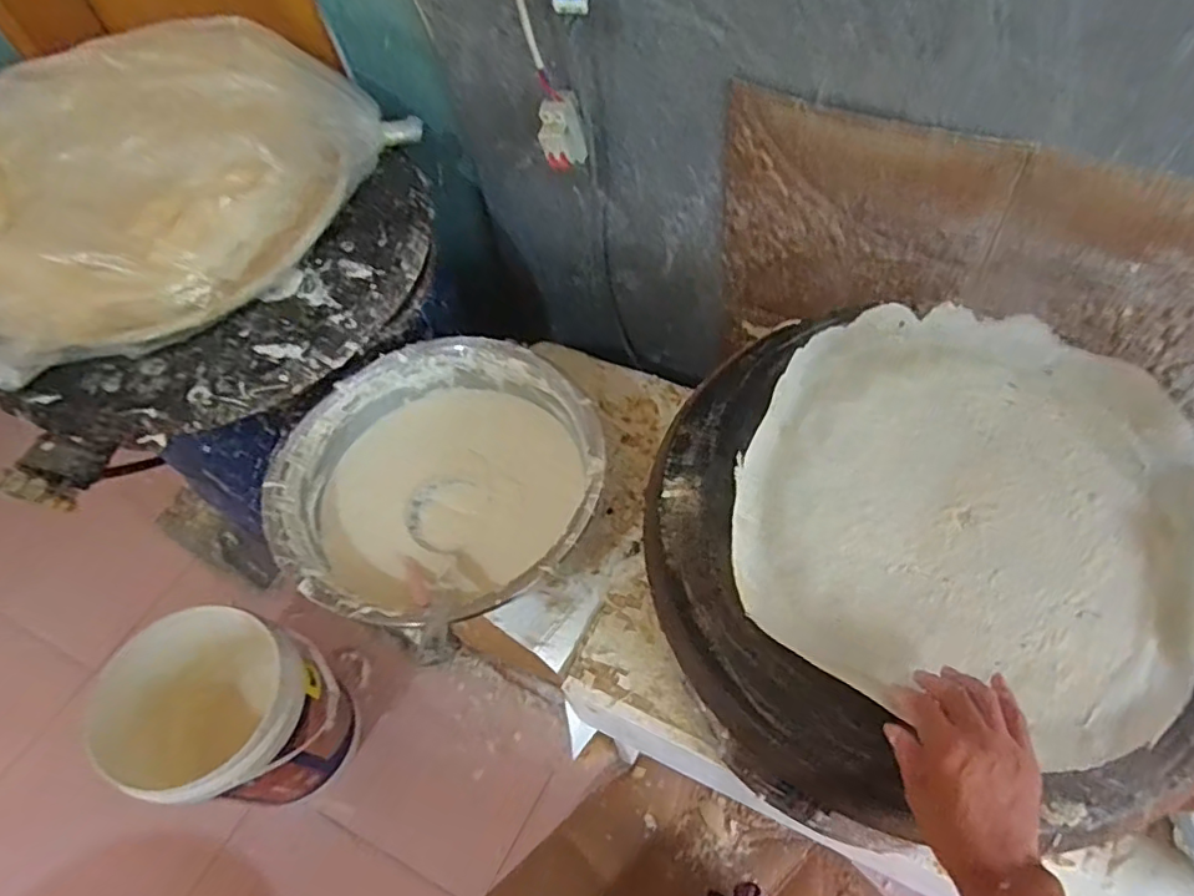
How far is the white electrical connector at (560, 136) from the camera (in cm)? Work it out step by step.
Edge pixels: (552, 96), (568, 169)
Physical size ≈ 10.1 cm
Size in pixels = √((568 - 552)² + (169 - 96)²) = 75 px
Focal length ≈ 700 px
Depth = focal length × physical size / size in pixels = 700 × 10.1 / 75 = 94.3 cm
